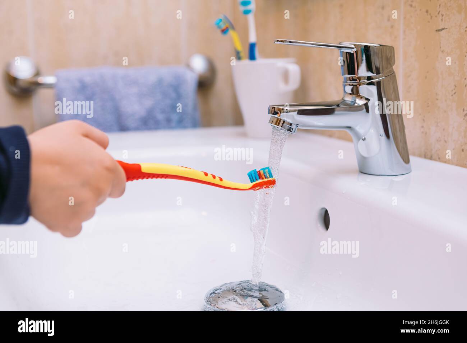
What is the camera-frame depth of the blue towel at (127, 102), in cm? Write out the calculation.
Edge pixels: (55, 100), (197, 98)
Real span across the line of sight ≈ 30.3 cm
Span in pixels = √((197 − 55)² + (100 − 98)²) = 142 px
Focal length ≈ 500 px
Depth = focal length × real span / span in pixels = 500 × 30.3 / 142 = 106.7 cm
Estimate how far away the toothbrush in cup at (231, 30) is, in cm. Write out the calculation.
Edge pixels: (218, 18), (244, 58)
Real span across the line of sight ≈ 8.9 cm
Span in pixels = √((244 − 218)² + (58 − 18)²) = 48 px
Depth = focal length × real span / span in pixels = 500 × 8.9 / 48 = 92.7 cm
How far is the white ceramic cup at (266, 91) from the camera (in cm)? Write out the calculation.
Edge pixels: (266, 58), (266, 138)
Real span across the line of sight ≈ 14.1 cm
Span in pixels = 138 − 58 = 80 px
Depth = focal length × real span / span in pixels = 500 × 14.1 / 80 = 88.1 cm
